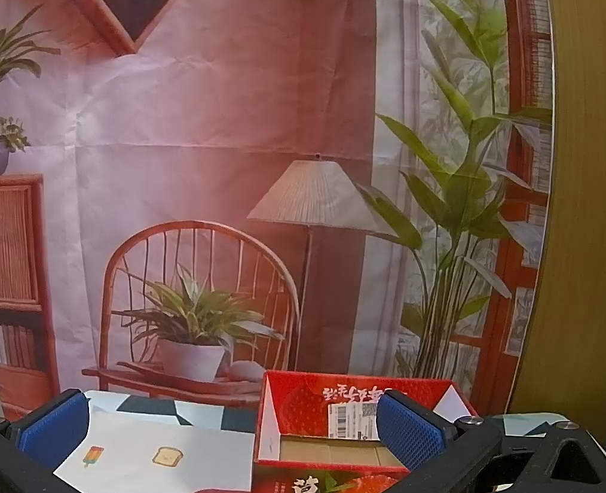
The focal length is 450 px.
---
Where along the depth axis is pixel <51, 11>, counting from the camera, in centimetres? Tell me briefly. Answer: Pixel <51, 11> has a depth from the camera of 70.0 cm.
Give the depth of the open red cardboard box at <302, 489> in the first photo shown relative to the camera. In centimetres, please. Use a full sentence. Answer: The distance from the camera to the open red cardboard box at <302, 489> in the first photo shown is 43.6 cm.
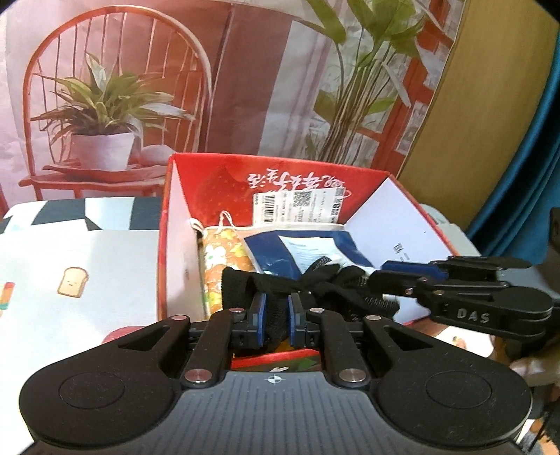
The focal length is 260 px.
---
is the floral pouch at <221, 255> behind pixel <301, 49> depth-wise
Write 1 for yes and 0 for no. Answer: 0
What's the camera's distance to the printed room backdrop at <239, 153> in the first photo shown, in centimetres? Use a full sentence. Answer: The camera sees the printed room backdrop at <239, 153> in the first photo shown at a depth of 79.2 cm.
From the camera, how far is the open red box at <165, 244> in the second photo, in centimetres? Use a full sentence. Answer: Looking through the camera, the open red box at <165, 244> in the second photo is about 17.0 cm away.
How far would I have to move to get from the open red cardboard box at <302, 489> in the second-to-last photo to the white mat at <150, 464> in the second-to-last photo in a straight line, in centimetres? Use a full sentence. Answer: The Euclidean distance from the open red cardboard box at <302, 489> in the second-to-last photo to the white mat at <150, 464> in the second-to-last photo measures 26.0 cm.
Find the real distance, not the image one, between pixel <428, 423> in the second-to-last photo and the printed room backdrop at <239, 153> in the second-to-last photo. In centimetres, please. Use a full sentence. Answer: The distance separating pixel <428, 423> in the second-to-last photo and the printed room backdrop at <239, 153> in the second-to-last photo is roughly 73.5 cm.
